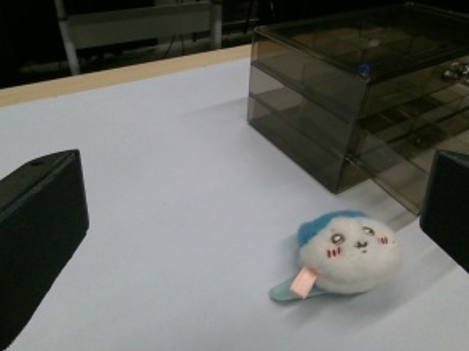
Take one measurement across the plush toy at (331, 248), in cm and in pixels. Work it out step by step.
Actual size ≈ 5.0 cm
Edge pixels: (328, 213), (336, 292)
Size in pixels = √((336 - 328)² + (292 - 213)²) = 79 px
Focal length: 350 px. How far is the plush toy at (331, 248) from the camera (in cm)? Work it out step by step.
Depth = focal length × actual size / size in pixels = 350 × 5.0 / 79 = 22.2 cm
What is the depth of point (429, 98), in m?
0.297
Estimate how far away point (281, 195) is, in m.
0.290
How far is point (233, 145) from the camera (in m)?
0.345
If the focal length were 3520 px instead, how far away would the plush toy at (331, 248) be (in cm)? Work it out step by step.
Depth = focal length × actual size / size in pixels = 3520 × 5.0 / 79 = 222.8 cm
